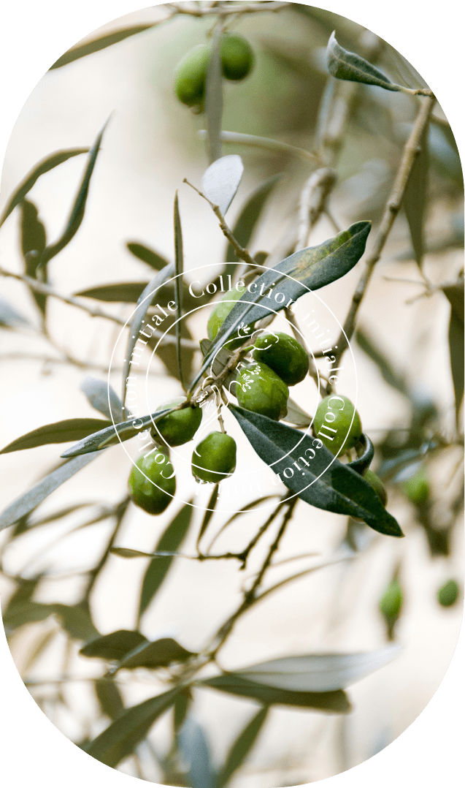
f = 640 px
the green olive near (152, 482) broader than 40 mm
(Y/N)
N
how wide would u say the olive tree branch near (386, 219) is
Answer in millimeters. Tell me briefly.
About 3 mm across.
How far does the cluster of green olives near (200, 64) extend at its longest (millimeters)? Tell me briefly.
Best guess, 28 mm.
